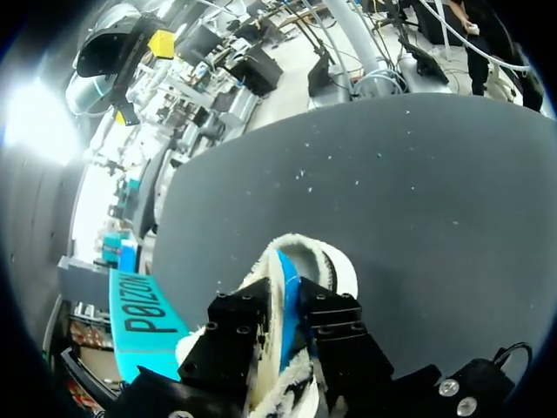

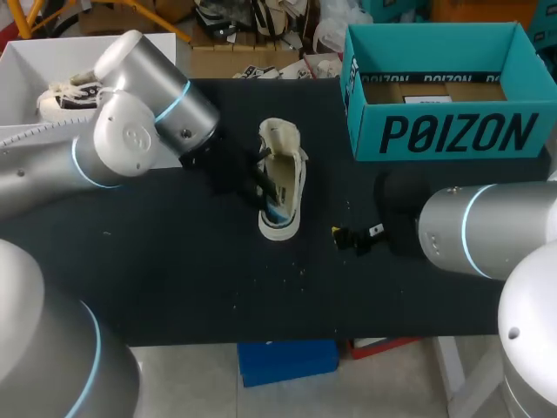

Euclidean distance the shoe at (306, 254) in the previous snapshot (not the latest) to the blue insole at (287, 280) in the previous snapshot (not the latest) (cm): 2.2
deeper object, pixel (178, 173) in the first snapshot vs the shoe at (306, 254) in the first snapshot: pixel (178, 173) in the first snapshot
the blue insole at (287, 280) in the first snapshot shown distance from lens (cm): 10.9
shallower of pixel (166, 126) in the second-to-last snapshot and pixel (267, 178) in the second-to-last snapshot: pixel (267, 178) in the second-to-last snapshot
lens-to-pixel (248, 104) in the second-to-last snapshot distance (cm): 171.9
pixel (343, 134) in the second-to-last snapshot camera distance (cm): 18.0
